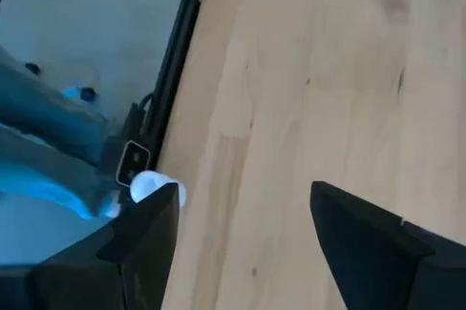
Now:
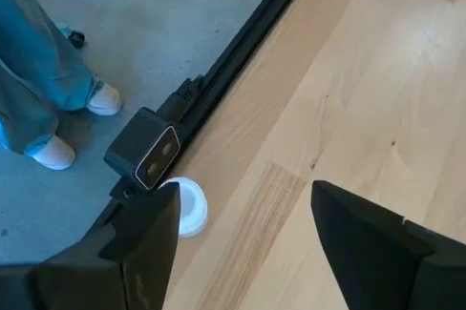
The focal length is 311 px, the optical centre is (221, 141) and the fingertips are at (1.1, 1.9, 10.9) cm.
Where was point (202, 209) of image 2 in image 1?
[183, 194]
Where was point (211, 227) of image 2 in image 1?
[191, 201]
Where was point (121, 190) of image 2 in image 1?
[124, 196]
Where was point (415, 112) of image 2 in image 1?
[321, 47]
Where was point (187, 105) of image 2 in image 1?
[147, 120]
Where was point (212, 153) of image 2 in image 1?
[175, 148]
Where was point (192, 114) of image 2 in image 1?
[154, 126]
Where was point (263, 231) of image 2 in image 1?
[228, 189]
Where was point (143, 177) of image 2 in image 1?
[125, 181]
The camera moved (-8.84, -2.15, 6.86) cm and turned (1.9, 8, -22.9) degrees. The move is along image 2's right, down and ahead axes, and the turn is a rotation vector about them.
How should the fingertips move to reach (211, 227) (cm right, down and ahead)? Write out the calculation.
In image 1: (191, 201)
Lens distortion: small
Corrected for the turn = (191, 201) rotated by (-1.9, -8, 22.9) degrees = (123, 188)
Parallax in x = 123 − 211 = -88 px
Pixels from centre = 123 − 221 = -98 px
Depth = (focal length × move right − pixels from centre × move ahead) / parallax = (311 × (-8.84) − (-98) × 6.86) / (-88) = (-2749.24 − (-672.28)) / (-88) = -2076.96 / (-88) = 23.6 cm
Right of the camera = (x − centre x) × depth / focal length = (211 − 221) × 23.6 / 311 = -0.8 cm
Down from the camera = (y − centre y) × depth / focal length = (227 − 141) × 23.6 / 311 = 6.5 cm
From the fingertips = (right, down, depth) − fingertips = (-0.8, 6.5, 23.6) − (1.1, 1.9, 10.9) = (-1.9, 4.6, 12.7) cm
If I closed now, would that point be between the fingertips? no
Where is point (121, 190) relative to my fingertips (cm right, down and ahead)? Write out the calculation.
In image 1: (124, 196)
Lens distortion: small
Corrected for the turn = (124, 196) rotated by (-1.9, -8, 22.9) degrees = (57, 156)
Parallax in x = 57 − 121 = -64 px
Pixels from centre = 57 − 221 = -164 px
Depth = (focal length × move right − pixels from centre × move ahead) / parallax = (311 × (-8.84) − (-164) × 6.86) / (-64) = (-2749.24 − (-1125.04)) / (-64) = -1624.2 / (-64) = 25.4 cm
Right of the camera = (x − centre x) × depth / focal length = (121 − 221) × 25.4 / 311 = -8.2 cm
Down from the camera = (y − centre y) × depth / focal length = (190 − 141) × 25.4 / 311 = 4.0 cm
From the fingertips = (right, down, depth) − fingertips = (-8.2, 4.0, 25.4) − (1.1, 1.9, 10.9) = (-9.3, 2.1, 14.5) cm
If I closed now, would that point be between the fingertips? no
